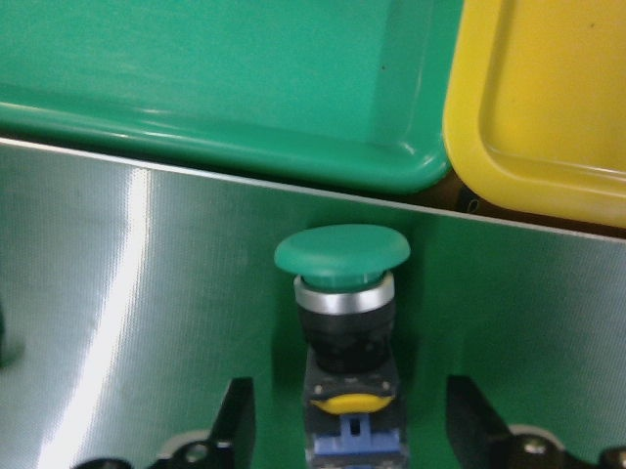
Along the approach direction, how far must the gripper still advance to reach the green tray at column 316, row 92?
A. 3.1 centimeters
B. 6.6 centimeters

B

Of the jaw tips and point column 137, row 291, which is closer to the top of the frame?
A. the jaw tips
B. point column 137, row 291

B

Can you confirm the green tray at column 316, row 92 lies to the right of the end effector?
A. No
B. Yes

A

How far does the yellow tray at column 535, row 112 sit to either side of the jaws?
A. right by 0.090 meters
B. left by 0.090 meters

A

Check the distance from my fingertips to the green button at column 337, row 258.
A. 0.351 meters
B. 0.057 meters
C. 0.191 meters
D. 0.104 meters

B

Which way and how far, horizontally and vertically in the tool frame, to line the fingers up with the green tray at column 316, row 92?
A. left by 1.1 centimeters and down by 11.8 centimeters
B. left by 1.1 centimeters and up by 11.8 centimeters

B

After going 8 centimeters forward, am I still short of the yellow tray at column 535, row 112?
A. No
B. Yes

A

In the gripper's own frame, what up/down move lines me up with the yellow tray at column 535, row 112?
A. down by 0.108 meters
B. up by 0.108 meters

B

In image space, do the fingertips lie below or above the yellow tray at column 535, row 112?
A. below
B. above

A

